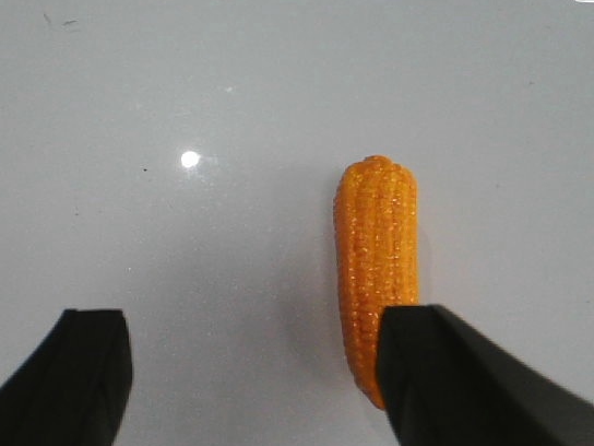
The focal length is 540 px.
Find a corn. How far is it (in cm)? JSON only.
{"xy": [377, 192], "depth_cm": 29.9}
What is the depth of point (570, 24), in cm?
38.7
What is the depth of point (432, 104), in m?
0.37
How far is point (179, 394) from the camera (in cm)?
30.5
